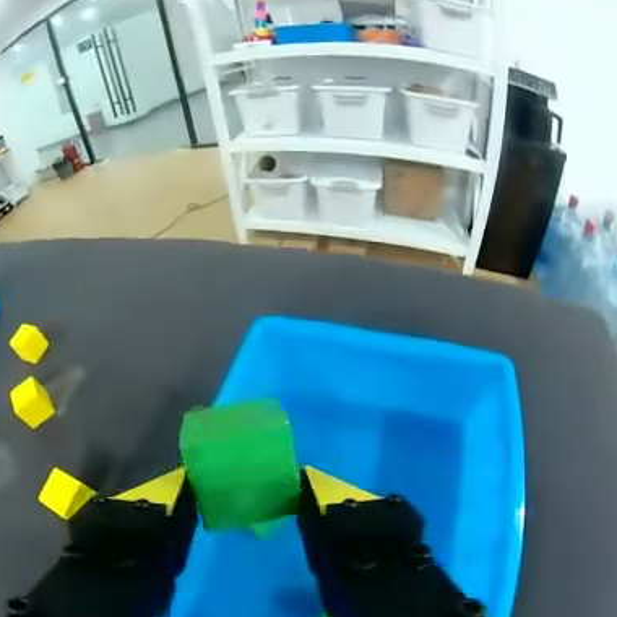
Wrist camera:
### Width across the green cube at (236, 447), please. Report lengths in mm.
Maybe 38 mm.

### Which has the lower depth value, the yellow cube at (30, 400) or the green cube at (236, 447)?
Closer: the green cube

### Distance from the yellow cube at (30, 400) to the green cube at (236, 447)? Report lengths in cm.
Roughly 25 cm in a straight line.

